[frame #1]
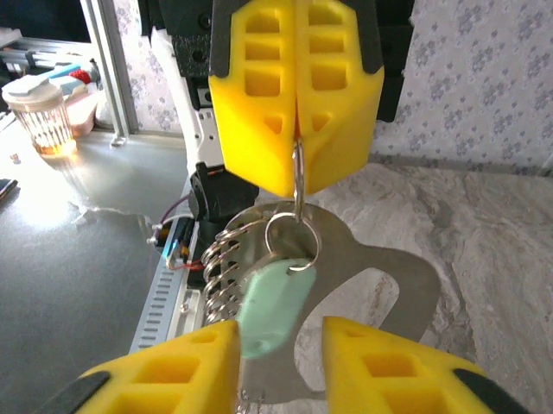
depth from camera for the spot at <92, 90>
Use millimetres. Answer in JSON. {"answer_mm": 836}
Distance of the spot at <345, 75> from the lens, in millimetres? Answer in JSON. {"answer_mm": 99}
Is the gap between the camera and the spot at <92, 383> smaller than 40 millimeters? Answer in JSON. {"answer": false}
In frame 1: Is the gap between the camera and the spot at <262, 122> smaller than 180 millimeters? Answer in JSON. {"answer": true}
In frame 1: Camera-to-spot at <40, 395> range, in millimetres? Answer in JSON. {"answer_mm": 361}
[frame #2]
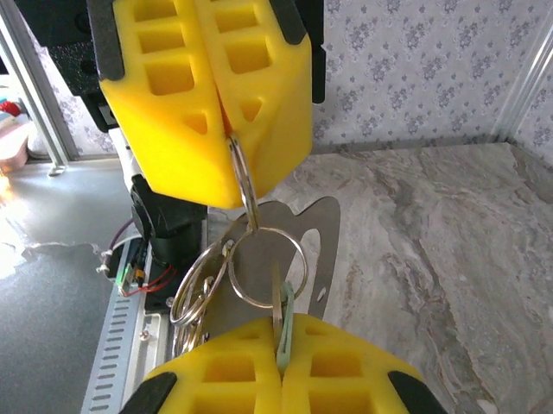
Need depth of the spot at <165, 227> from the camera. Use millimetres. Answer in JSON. {"answer_mm": 407}
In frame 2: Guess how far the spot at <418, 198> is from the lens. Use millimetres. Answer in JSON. {"answer_mm": 625}
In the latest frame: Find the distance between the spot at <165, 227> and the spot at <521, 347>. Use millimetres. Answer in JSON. {"answer_mm": 456}
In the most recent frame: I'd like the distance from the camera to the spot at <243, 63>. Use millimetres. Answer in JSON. {"answer_mm": 83}
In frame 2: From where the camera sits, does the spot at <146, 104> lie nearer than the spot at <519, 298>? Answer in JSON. {"answer": true}
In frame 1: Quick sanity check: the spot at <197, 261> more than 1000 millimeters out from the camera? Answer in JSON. {"answer": false}
